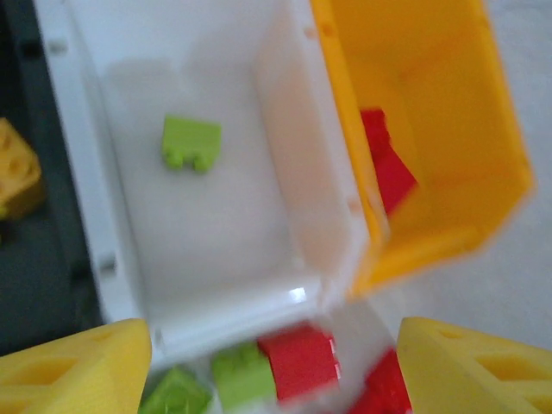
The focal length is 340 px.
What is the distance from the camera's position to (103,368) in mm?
69

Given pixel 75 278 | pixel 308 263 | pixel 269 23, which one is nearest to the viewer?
pixel 75 278

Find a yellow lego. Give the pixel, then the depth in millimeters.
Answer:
[15, 173], 156 millimeters

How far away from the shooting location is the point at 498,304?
0.937 feet

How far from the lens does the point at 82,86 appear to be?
13.6 centimetres

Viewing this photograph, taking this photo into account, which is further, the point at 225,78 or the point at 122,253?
the point at 225,78

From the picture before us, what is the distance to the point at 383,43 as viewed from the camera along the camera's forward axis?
25.1 centimetres

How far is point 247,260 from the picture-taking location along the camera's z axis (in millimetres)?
224

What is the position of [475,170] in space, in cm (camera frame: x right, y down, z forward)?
(13.8, -2.6, 22.7)

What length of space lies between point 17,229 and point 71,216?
8.8 cm

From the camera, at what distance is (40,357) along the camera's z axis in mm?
70

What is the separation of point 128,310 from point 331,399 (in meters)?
0.170

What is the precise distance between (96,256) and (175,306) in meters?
0.066

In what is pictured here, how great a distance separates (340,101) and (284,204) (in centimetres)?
8.8

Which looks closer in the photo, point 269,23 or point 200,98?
point 269,23

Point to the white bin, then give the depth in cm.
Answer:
(293, 198), 21.6 cm

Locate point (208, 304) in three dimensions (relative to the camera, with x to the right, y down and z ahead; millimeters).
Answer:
(-33, 51, 179)

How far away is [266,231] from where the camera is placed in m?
0.229

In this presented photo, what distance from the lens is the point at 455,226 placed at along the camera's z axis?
238mm

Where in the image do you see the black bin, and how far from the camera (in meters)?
(34, 284), 0.187 meters
